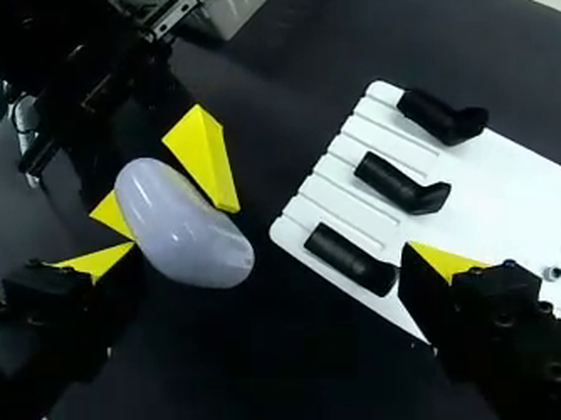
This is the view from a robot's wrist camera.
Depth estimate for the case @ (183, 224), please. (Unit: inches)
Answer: I'd estimate 4.1 inches.
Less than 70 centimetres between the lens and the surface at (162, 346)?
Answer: yes
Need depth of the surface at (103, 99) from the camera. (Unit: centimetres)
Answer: Somewhere near 15.5 centimetres.
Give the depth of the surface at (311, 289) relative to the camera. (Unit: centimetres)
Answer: About 25.2 centimetres.
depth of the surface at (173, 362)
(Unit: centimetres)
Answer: Looks like 26.5 centimetres.
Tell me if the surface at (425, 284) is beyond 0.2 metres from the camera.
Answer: no
